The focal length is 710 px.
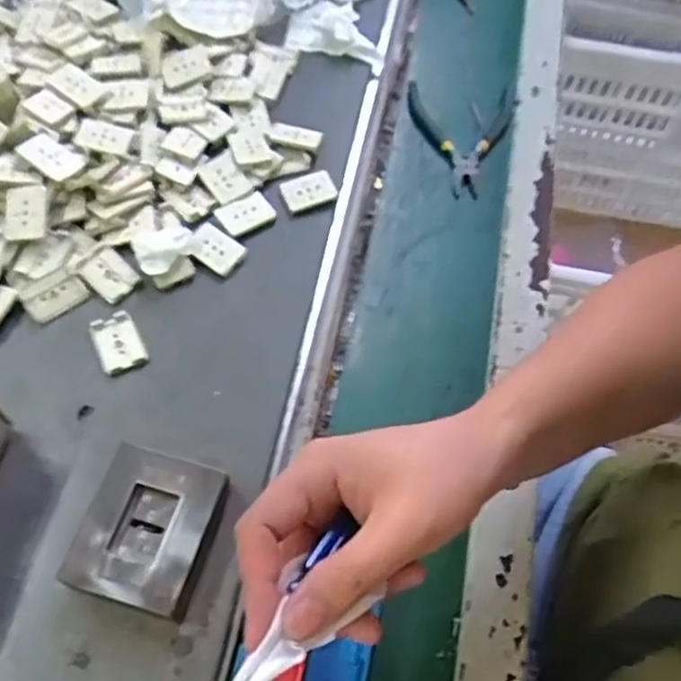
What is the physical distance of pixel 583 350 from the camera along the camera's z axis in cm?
37.4

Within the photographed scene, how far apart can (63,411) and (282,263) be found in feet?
0.582

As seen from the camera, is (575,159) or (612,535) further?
(575,159)

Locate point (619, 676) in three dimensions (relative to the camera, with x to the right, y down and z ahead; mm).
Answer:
(157, 190, 403)

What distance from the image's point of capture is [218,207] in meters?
0.506

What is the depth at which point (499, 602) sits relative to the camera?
0.425 meters

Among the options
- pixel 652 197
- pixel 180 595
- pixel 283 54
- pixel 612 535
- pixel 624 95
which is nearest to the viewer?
pixel 180 595

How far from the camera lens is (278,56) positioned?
585 millimetres

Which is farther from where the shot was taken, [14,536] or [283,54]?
[283,54]

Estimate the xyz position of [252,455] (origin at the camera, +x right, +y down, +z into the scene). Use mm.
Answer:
(-53, 70, 435)

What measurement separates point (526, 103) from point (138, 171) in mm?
354

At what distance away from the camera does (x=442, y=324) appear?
51.3 centimetres

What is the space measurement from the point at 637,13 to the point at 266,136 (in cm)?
145.1

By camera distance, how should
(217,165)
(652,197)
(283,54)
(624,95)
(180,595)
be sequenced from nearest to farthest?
1. (180,595)
2. (217,165)
3. (283,54)
4. (624,95)
5. (652,197)

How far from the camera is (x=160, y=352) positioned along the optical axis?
1.498ft

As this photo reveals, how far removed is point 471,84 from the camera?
2.087ft

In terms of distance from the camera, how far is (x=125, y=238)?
48.5 centimetres

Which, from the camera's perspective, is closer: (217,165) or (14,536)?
(14,536)

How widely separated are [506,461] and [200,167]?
1.067ft

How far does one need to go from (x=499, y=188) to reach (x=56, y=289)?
353mm

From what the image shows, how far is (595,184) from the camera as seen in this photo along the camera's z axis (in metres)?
1.091

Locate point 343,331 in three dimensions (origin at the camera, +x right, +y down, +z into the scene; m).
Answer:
(0.002, -0.006, 0.535)

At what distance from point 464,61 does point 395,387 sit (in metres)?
0.327
